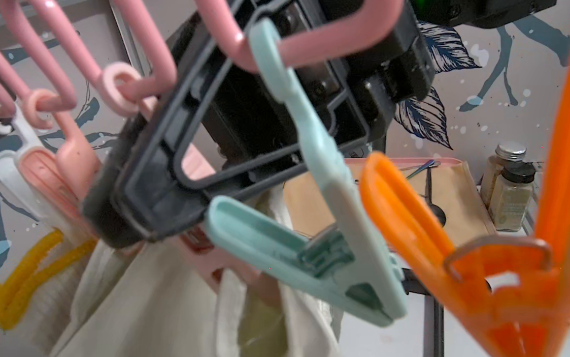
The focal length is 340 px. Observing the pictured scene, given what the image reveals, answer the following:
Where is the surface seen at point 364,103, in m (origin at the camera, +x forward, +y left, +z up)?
(0.115, -0.026, 0.023)

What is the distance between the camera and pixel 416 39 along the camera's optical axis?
12.1 cm

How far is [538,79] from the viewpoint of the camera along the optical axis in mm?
648

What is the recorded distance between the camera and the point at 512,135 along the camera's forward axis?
2.322 feet

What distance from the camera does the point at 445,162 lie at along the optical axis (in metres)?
0.750

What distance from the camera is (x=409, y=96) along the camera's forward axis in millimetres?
128

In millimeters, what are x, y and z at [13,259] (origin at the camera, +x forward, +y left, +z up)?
(492, 405, -113)

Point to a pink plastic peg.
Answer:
(205, 262)

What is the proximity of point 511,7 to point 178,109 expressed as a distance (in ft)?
0.614

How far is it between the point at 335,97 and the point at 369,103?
0.042ft

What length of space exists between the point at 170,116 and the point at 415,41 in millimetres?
88

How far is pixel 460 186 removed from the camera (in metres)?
0.686

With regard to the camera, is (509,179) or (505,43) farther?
(505,43)

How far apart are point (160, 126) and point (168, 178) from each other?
1.1 centimetres

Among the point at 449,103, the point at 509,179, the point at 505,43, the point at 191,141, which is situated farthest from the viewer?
the point at 449,103

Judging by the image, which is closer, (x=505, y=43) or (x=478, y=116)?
(x=505, y=43)

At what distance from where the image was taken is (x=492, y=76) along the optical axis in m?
0.659

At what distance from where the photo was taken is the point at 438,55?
2.155ft
